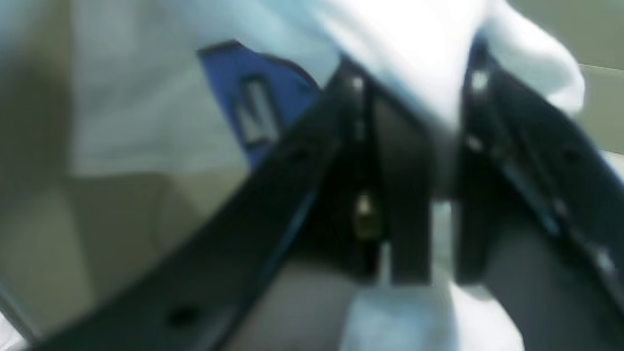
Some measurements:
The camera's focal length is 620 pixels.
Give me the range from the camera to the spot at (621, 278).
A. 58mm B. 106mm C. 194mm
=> A
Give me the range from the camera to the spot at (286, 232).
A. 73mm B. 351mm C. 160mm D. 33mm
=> A
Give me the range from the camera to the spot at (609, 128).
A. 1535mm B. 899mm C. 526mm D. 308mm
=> C
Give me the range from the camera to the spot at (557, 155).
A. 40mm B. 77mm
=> B
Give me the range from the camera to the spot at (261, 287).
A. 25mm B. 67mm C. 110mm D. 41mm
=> B
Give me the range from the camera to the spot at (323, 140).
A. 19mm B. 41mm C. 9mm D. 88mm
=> D
